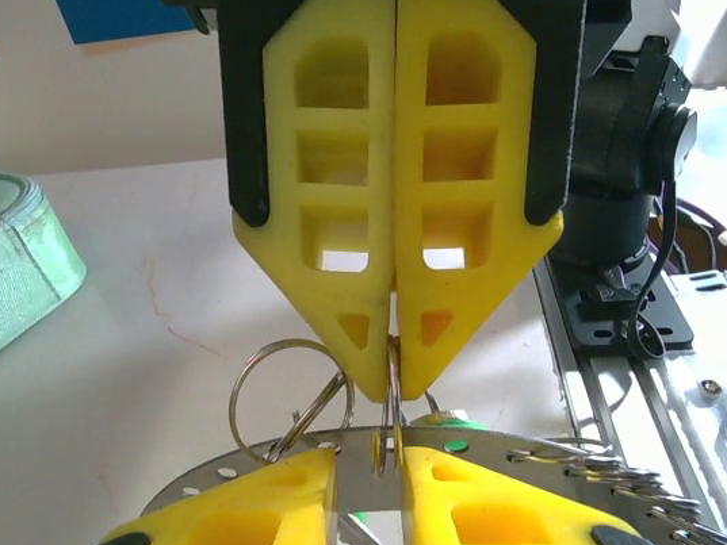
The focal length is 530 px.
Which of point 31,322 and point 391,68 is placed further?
point 31,322

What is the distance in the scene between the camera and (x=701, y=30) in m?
0.58

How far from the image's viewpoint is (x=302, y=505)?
0.07 m

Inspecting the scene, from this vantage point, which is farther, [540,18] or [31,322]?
[31,322]

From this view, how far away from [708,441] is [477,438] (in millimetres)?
238

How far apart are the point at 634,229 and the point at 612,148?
0.08 meters

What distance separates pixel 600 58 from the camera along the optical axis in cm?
12.4

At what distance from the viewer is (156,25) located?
2.041ft

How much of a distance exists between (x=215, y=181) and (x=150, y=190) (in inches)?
2.92

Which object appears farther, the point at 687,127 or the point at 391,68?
the point at 687,127

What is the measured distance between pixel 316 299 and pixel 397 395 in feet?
0.07

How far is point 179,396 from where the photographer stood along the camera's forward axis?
13.38 inches

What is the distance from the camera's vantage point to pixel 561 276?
0.37 metres

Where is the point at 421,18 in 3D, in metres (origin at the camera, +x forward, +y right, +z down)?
(0.075, 0.008, -0.036)

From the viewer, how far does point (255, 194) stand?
8.2cm

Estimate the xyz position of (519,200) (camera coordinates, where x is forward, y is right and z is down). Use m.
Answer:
(0.081, 0.024, -0.011)

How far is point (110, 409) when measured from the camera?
13.34 inches

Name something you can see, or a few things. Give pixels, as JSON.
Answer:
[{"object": "small split ring", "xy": [394, 379]}, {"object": "keyring", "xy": [236, 413]}]
